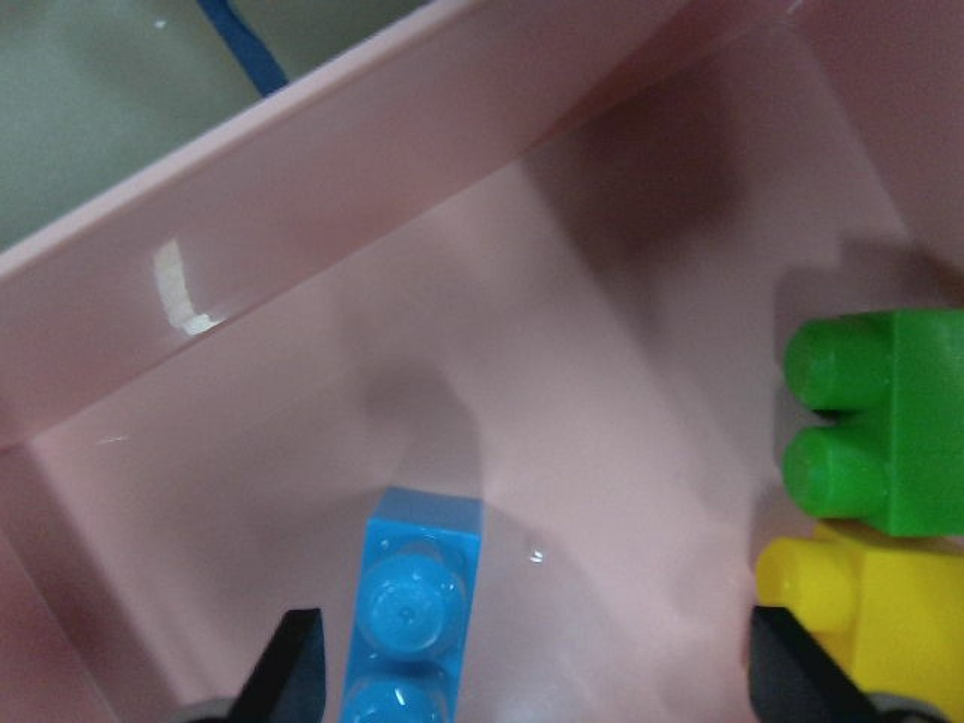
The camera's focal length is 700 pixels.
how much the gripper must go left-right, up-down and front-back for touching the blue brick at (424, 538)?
3.0 centimetres to the left; 0.6 centimetres up; 3.2 centimetres forward
